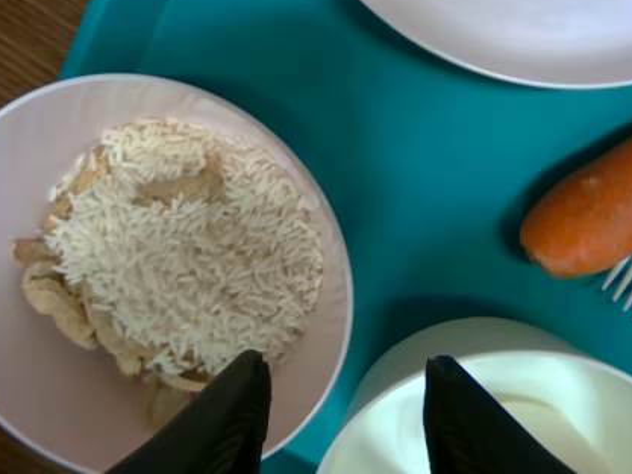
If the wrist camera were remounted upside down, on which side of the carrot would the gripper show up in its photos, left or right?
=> right
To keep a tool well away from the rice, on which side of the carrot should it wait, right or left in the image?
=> right
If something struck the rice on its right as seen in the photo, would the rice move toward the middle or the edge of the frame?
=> the edge
